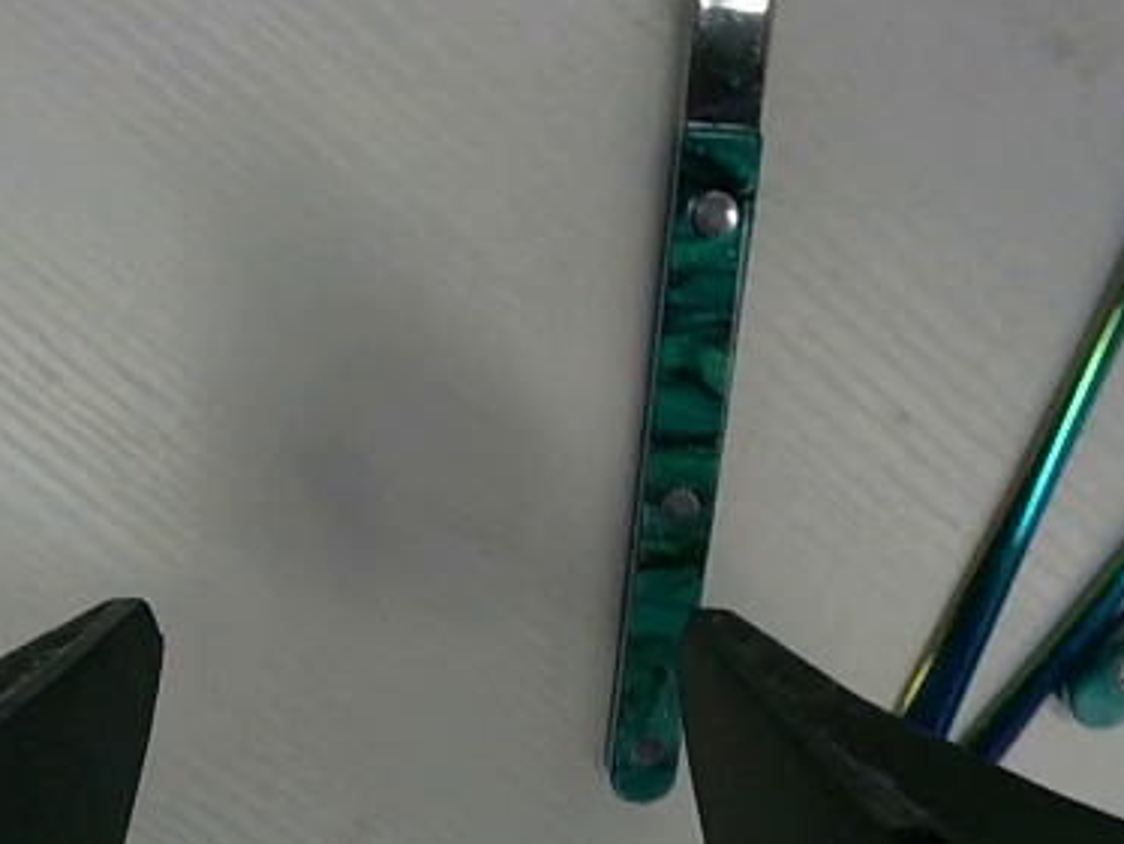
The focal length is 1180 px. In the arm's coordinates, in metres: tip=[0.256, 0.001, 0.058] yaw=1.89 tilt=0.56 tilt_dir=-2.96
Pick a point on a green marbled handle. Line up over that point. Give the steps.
Green marbled handle: pixel (683, 422)
Going straight down, the gripper lands at: (402, 513)
Error right in the picture ≈ 0.043 m
Error up in the picture ≈ 0.018 m
Picture right, in the arm's axes = (cos(yaw), sin(yaw)) = (cos(1.89), sin(1.89)) = (-0.314, 0.949)
Picture up, in the arm's axes = (-sin(yaw), cos(yaw)) = (-0.949, -0.314)
Move = error right × picture right + error up × picture up = 0.043 × (-0.314, 0.949) + 0.018 × (-0.949, -0.314) = (-0.031, 0.035) m
Goal = tip + move = (0.256, 0.001) + (-0.031, 0.035) = (0.225, 0.036) m
Length of the move = √((-0.031)² + 0.035²) = 0.047 m
Already lined up (within 0.02 m)? 0.047 ≥ 0.02, so no
